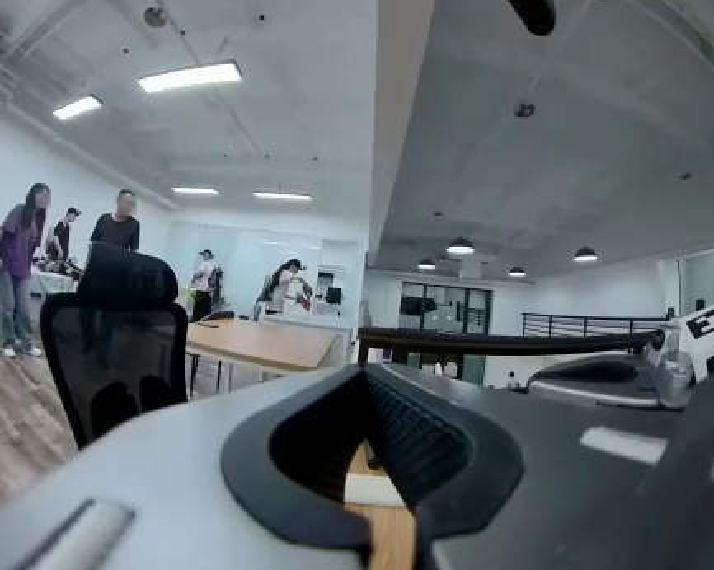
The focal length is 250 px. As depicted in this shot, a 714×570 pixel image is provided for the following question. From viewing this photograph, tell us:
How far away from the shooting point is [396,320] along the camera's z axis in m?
6.403

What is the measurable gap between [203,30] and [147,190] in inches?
175.31

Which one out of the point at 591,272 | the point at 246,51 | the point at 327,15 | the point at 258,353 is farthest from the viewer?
the point at 591,272

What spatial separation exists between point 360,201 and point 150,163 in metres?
5.396

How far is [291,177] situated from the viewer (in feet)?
17.642

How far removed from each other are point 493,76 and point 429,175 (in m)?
2.233

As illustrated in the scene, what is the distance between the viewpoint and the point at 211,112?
10.306 feet

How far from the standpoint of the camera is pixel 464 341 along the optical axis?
0.959 meters

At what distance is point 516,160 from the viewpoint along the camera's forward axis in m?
3.273

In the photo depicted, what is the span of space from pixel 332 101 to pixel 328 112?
0.854 ft

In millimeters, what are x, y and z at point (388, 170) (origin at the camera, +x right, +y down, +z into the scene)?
(265, -960, 1913)

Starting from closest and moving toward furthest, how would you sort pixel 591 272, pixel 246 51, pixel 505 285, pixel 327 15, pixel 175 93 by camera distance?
pixel 327 15 → pixel 246 51 → pixel 175 93 → pixel 591 272 → pixel 505 285

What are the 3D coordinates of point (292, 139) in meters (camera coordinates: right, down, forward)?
(-1.202, -2.635, 3.931)

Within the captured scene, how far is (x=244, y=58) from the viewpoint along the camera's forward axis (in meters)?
2.130

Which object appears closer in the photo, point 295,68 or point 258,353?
point 258,353

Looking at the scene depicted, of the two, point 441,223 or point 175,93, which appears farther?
point 441,223

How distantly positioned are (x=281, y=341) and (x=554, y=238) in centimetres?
670.6

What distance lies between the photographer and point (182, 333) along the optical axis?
0.831 metres

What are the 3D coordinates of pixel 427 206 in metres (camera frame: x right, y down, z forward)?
(1.622, -1.755, 5.274)

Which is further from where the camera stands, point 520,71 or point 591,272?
point 591,272

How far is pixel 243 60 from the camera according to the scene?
215.2 centimetres

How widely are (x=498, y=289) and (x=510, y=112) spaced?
4803 millimetres

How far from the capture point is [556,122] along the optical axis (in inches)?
90.86
